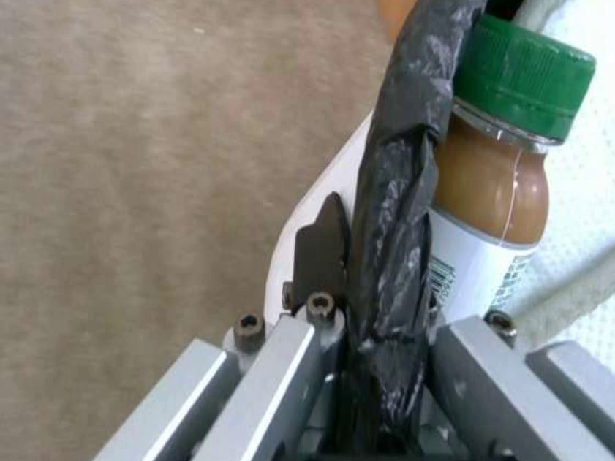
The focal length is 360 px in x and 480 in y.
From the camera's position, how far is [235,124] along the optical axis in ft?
1.436

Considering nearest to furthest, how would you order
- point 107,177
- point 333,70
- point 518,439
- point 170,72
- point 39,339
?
point 518,439 < point 39,339 < point 107,177 < point 170,72 < point 333,70

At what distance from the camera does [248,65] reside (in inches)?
18.28

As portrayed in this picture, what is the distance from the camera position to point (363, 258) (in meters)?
0.088

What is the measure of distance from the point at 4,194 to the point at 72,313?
0.367 ft

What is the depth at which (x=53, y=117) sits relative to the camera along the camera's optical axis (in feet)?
1.247

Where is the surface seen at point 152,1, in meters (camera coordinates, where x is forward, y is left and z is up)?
(0.447, 0.194, 0.217)

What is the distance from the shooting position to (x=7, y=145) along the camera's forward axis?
1.188 feet

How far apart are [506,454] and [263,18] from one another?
50.2 centimetres

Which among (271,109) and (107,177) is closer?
(107,177)

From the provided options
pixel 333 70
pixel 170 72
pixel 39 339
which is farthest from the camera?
pixel 333 70

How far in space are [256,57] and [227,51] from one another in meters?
0.037

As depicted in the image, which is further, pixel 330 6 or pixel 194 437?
pixel 330 6

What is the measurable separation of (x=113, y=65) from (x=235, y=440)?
0.441 m

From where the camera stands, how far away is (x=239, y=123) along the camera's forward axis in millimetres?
440

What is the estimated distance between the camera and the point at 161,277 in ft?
1.223

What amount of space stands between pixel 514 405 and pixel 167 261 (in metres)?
0.362

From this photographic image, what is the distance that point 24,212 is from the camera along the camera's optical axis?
35.2 cm

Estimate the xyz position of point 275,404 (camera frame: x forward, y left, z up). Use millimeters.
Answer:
(70, 6, -25)

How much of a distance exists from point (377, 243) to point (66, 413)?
0.354m

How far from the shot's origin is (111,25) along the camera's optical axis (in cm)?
42.4

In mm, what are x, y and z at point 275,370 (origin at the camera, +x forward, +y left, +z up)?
(77, 7, -23)

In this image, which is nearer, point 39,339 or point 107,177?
point 39,339
